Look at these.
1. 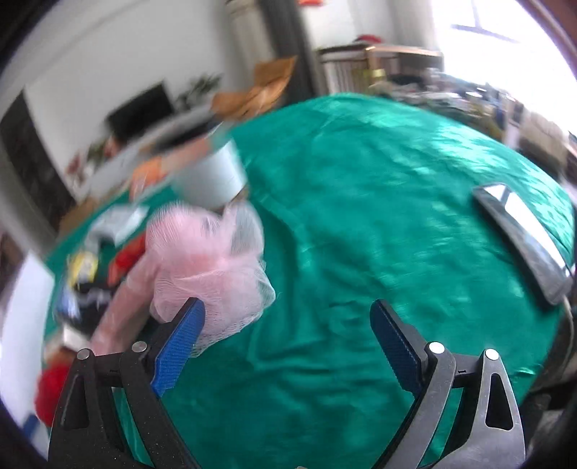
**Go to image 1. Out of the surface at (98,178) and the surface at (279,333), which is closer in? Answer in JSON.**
{"answer": "surface at (279,333)"}

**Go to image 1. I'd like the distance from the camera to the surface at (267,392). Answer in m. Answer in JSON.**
{"answer_m": 0.120}

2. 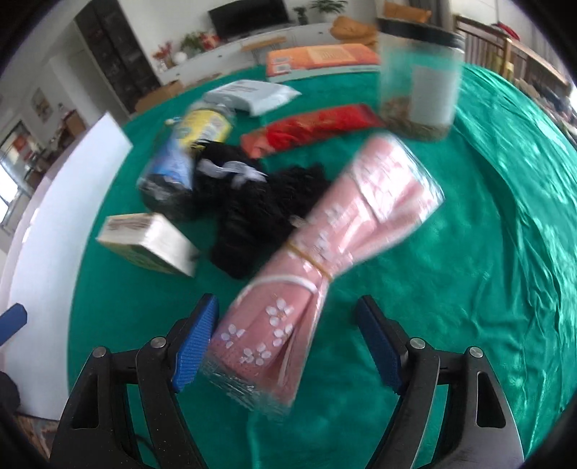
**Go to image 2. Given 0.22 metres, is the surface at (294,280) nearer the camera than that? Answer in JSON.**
{"answer": true}

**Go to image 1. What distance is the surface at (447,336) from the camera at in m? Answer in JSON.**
{"answer_m": 0.111}

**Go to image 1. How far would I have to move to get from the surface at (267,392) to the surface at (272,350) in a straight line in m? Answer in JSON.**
{"answer_m": 0.031}

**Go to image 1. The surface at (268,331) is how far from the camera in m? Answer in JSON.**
{"answer_m": 0.152}

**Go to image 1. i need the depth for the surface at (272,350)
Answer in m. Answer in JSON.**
{"answer_m": 0.141}

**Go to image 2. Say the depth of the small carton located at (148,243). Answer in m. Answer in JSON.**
{"answer_m": 0.117}

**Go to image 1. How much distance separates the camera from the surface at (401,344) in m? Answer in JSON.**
{"answer_m": 0.073}

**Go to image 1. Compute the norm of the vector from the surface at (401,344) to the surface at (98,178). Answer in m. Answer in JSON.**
{"answer_m": 3.215}

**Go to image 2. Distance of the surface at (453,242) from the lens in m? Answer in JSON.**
{"answer_m": 0.118}

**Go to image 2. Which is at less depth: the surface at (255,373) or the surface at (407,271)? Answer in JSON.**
{"answer": "surface at (255,373)"}

